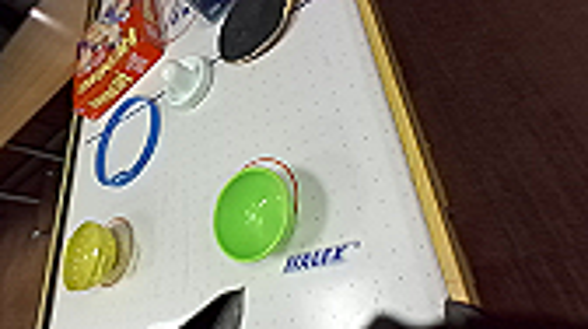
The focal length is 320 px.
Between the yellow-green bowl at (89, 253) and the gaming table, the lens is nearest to the gaming table.
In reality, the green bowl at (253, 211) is 10.8cm wide.
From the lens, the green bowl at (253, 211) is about 41.0cm away.
